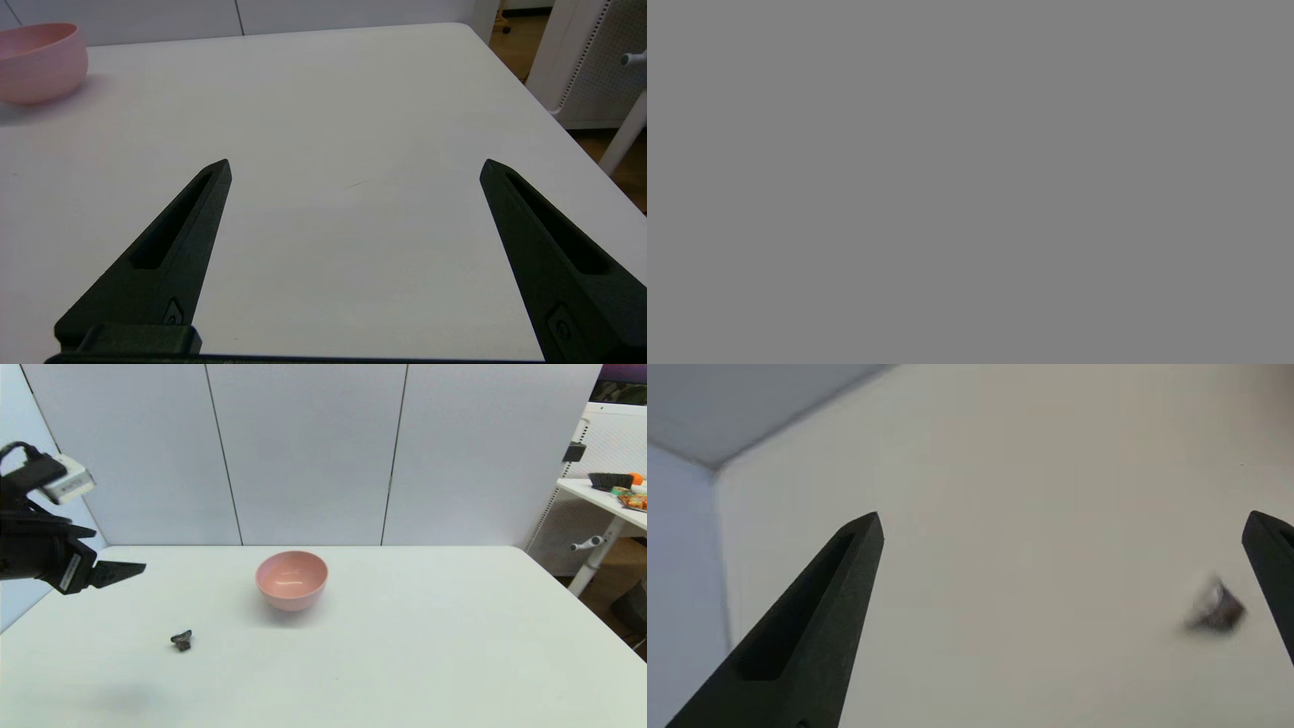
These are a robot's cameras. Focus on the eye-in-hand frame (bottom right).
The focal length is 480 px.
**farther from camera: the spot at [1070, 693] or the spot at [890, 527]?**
The spot at [890, 527]

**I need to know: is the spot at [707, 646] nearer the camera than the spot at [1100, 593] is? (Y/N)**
N

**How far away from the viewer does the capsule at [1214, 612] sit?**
~28.2 cm

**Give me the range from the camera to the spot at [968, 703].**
~34.5 cm

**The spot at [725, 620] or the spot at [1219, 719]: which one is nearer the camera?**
The spot at [1219, 719]

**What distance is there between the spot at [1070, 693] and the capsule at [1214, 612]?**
~10.8 cm

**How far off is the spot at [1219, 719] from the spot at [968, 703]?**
~16.8 cm

